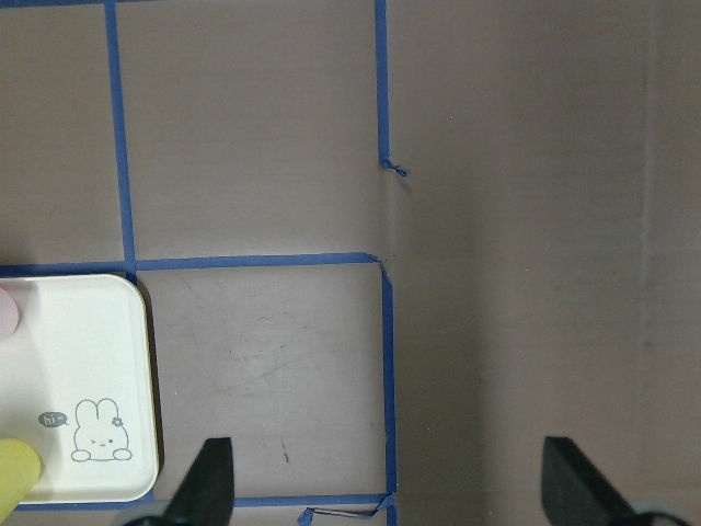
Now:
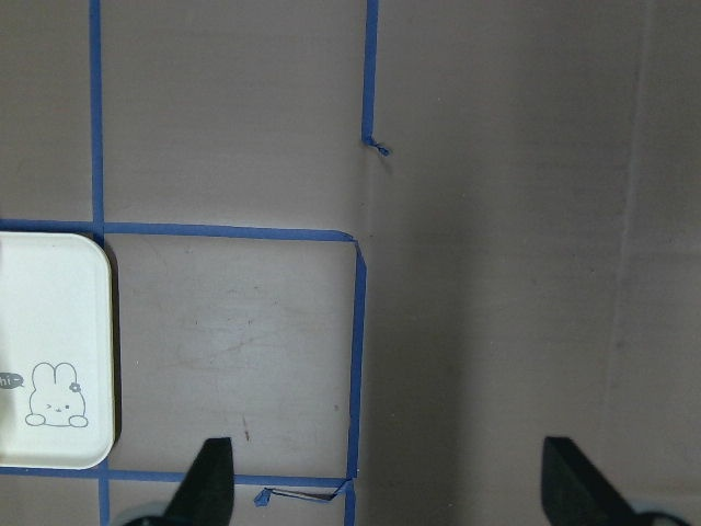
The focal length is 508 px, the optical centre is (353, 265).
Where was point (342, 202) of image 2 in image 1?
[364, 224]
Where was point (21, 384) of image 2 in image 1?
[65, 422]
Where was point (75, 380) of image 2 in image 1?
[116, 415]
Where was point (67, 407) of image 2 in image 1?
[110, 441]
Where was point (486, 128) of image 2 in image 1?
[500, 142]
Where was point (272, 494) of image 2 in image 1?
[314, 514]
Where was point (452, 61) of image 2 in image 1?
[462, 80]
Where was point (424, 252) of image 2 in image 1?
[447, 267]
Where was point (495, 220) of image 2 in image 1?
[515, 231]
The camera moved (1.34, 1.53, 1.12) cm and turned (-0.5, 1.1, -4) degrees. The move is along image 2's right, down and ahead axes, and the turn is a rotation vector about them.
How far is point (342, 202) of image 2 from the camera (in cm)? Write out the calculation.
Match in image 1: (364, 224)
Lens distortion: small
Corrected for the turn = (364, 224) rotated by (0.5, -1.1, 4) degrees = (357, 220)
Disparity in y = 220 - 202 = 18 px
Pixels from centre = 220 - 265 = -45 px
Depth = (focal length · move down - pixels from centre · move ahead) / disparity = (508 · 1.53 - (-45) · 1.12) / 18 = (777.24 - (-50.4)) / 18 = 827.64 / 18 = 46.0 cm
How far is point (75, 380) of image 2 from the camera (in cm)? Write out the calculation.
Match in image 1: (116, 415)
Lens distortion: small
Corrected for the turn = (116, 415) rotated by (0.5, -1.1, 4) degrees = (95, 394)
Disparity in x = 95 - 75 = 20 px
Pixels from centre = 95 - 353 = -258 px
Depth = (focal length · move right - pixels from centre · move ahead) / disparity = (508 · 1.34 - (-258) · 1.12) / 20 = (680.72 - (-288.96)) / 20 = 969.68 / 20 = 48.5 cm
